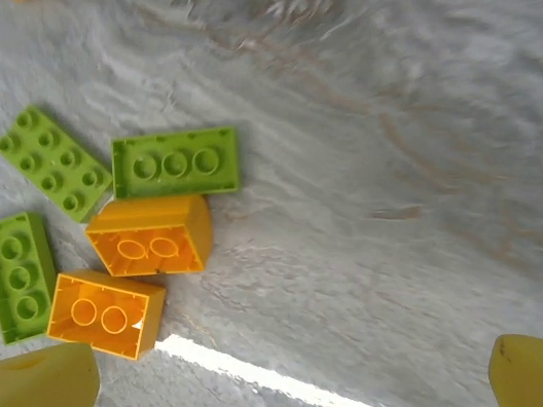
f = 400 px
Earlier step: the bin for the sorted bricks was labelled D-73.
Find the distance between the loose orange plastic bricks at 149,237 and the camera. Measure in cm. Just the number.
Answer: 18.8
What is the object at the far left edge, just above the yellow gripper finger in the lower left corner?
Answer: A green toy brick
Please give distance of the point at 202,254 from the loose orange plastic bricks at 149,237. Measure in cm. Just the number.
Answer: 2.5
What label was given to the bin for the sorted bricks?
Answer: The bin was labelled D-73.
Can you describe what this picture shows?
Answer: Green and orange toy bricks lie on the left side of a grey, marble-patterned surface, with yellow gripper fingers visible at the bottom corners.
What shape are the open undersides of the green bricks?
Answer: Rectangular
